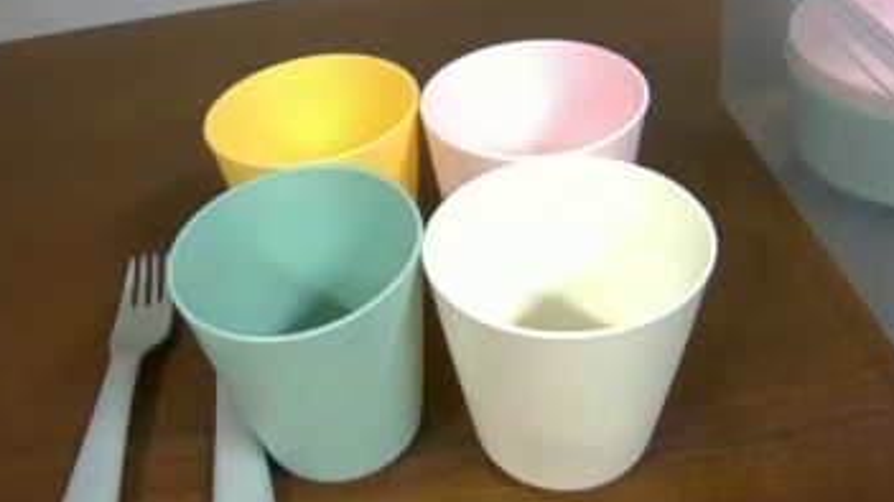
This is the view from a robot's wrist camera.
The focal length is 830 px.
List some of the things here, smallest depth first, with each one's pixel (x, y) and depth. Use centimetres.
- white cup: [569, 291]; 27.7 cm
- green cup: [301, 291]; 29.4 cm
- pink cup: [495, 105]; 31.6 cm
- yellow cup: [357, 110]; 33.0 cm

